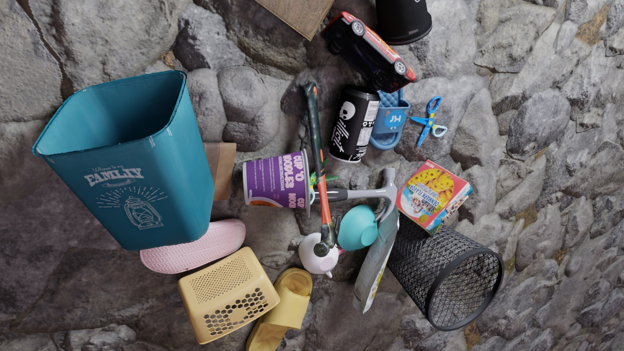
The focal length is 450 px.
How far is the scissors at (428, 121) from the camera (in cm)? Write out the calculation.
Edges: (432, 97), (441, 136)
Actual size parallel to the image plane ≈ 9.5 cm
Size in pixels = √((441 - 432)² + (136 - 97)²) = 40 px
Depth = focal length × actual size / size in pixels = 450 × 9.5 / 40 = 106.9 cm
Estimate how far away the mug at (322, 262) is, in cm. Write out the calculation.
Edges: (318, 232), (318, 274)
Actual size parallel to the image plane ≈ 9.8 cm
Size in pixels = 274 - 232 = 42 px
Depth = focal length × actual size / size in pixels = 450 × 9.8 / 42 = 105.0 cm
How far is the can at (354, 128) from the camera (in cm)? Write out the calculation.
Edges: (363, 86), (343, 161)
Actual size parallel to the image plane ≈ 15.9 cm
Size in pixels = √((363 - 343)² + (161 - 86)²) = 78 px
Depth = focal length × actual size / size in pixels = 450 × 15.9 / 78 = 91.7 cm
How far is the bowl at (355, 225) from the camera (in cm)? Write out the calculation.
Edges: (357, 205), (357, 249)
Actual size parallel to the image plane ≈ 10.6 cm
Size in pixels = 249 - 205 = 44 px
Depth = focal length × actual size / size in pixels = 450 × 10.6 / 44 = 108.4 cm
